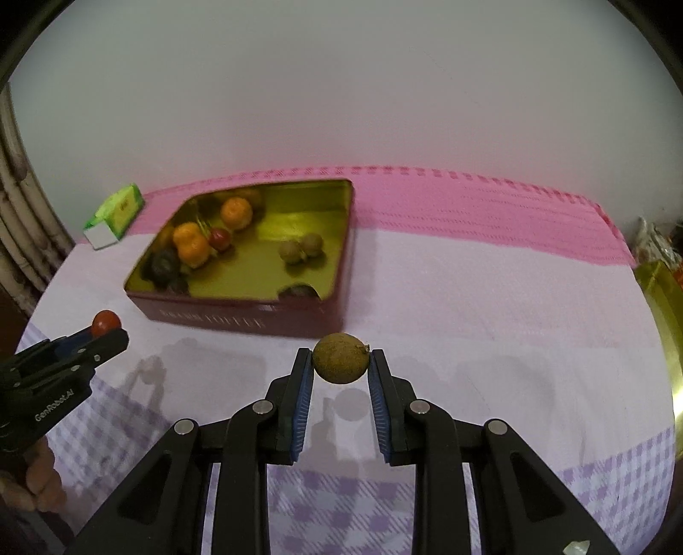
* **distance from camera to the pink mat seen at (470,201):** 318 mm
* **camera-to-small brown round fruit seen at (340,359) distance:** 111 mm
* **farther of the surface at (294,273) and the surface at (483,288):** the surface at (294,273)
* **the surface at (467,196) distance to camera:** 324 mm
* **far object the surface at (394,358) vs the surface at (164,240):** the surface at (164,240)
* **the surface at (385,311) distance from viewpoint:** 226 mm
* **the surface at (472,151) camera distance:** 330 mm
